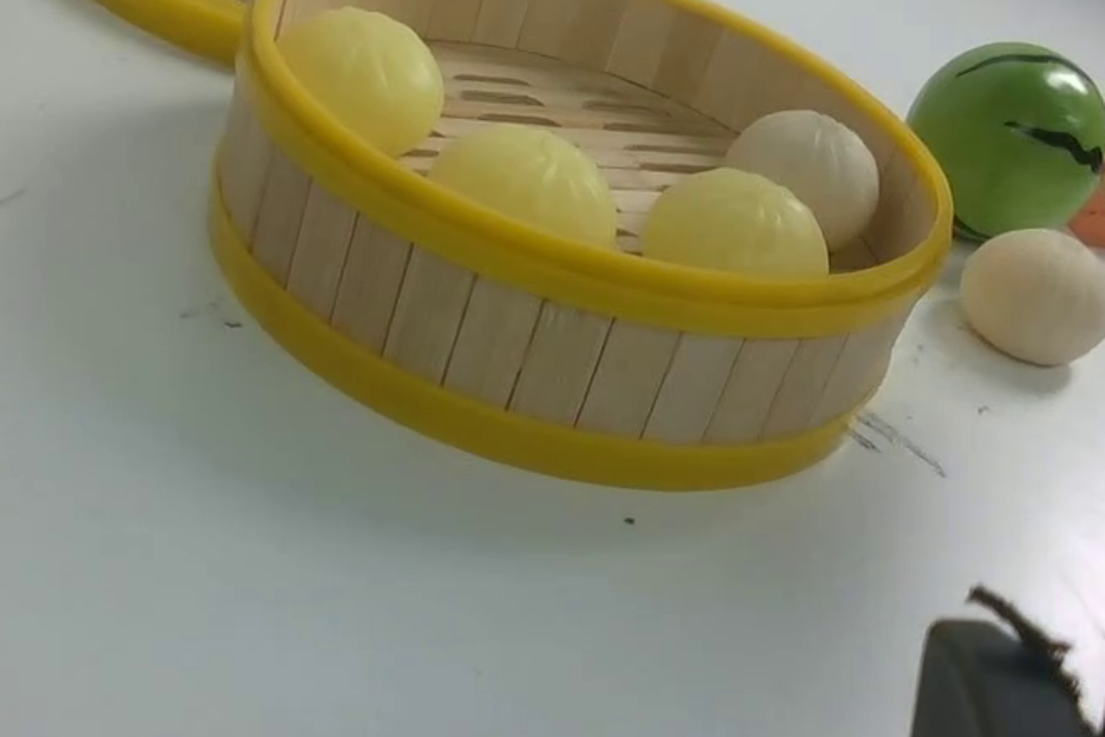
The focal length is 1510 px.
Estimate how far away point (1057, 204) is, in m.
0.57
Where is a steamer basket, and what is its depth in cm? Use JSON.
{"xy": [612, 368], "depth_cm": 38.7}
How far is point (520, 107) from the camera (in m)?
0.52
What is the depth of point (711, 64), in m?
0.55
